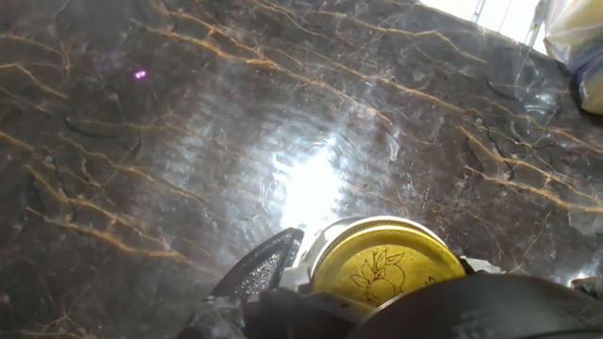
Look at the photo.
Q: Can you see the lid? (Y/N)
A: Y
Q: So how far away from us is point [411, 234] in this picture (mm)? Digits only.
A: 177
